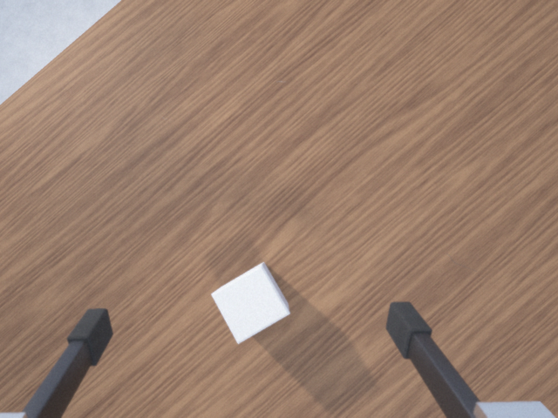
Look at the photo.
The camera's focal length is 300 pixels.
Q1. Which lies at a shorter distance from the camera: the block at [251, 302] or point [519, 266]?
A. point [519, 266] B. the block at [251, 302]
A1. B.

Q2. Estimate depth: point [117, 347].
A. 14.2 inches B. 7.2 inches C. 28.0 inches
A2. B.

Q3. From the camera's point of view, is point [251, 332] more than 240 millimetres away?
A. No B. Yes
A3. A.

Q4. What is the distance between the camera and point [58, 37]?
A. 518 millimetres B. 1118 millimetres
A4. B.

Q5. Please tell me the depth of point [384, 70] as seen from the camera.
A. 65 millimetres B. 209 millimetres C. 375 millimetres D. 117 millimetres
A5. B.

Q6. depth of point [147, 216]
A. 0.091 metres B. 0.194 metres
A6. B.

